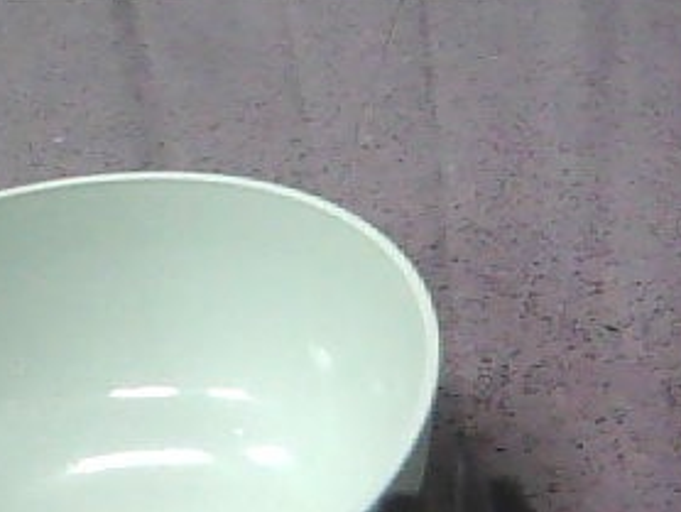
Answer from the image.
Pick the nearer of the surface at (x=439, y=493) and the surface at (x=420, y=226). the surface at (x=439, y=493)
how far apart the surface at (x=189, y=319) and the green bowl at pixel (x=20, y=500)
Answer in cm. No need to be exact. about 8 cm
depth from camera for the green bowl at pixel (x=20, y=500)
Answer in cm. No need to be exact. about 39 cm
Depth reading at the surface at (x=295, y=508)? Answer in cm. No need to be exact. about 37 cm
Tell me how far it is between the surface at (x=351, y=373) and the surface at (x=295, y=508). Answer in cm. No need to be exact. about 5 cm
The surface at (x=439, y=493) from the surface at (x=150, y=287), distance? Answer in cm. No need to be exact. about 11 cm
